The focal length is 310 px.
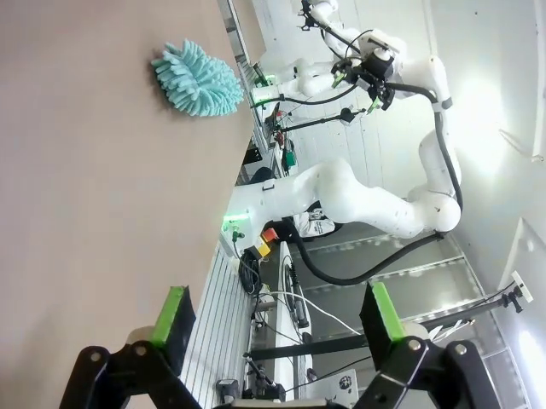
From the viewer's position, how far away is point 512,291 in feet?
1.678

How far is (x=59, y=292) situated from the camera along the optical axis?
0.546ft

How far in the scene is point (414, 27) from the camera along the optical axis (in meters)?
2.923

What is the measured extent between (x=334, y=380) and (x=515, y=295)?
2.398ft

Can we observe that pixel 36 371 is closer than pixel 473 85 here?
Yes

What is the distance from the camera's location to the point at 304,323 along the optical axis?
1185mm

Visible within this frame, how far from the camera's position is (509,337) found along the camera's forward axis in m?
2.885

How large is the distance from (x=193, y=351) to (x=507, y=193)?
352.2 centimetres

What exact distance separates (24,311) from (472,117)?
12.702 ft

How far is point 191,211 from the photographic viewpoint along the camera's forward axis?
39.3 centimetres

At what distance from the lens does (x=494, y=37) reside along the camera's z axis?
2.025 m

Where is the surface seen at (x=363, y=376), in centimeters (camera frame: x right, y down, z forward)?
(97.3, 180.7, 291.5)

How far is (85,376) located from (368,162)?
4.349 metres

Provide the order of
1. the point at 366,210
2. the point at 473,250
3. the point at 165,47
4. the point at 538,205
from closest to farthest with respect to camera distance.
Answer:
1. the point at 165,47
2. the point at 366,210
3. the point at 538,205
4. the point at 473,250

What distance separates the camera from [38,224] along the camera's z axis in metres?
0.161

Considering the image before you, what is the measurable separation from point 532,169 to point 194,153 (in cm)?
313.3

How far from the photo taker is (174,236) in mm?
339

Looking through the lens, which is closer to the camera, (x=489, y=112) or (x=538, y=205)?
(x=538, y=205)

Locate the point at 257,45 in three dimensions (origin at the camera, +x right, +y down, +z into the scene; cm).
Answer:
(-12.3, -128.7, 220.3)

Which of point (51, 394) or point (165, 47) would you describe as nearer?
point (51, 394)

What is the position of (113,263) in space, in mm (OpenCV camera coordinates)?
(-131, 45, 231)

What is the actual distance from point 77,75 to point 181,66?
169mm

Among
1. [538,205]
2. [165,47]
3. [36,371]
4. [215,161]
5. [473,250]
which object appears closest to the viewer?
[36,371]
